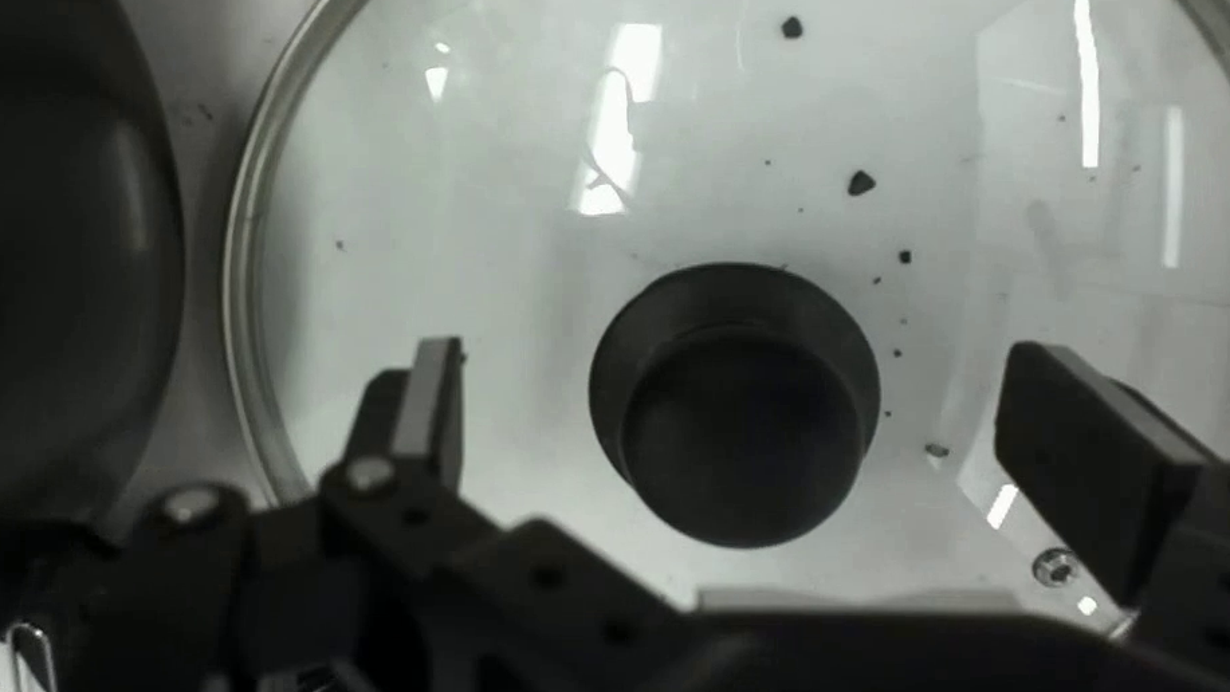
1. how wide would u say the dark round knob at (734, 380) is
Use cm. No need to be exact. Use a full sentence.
A gripper closing on the dark round knob at (734, 380) needs an opening of about 6 cm.
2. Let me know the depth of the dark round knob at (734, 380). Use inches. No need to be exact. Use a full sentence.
The estimated depth of the dark round knob at (734, 380) from the camera is 8 in.
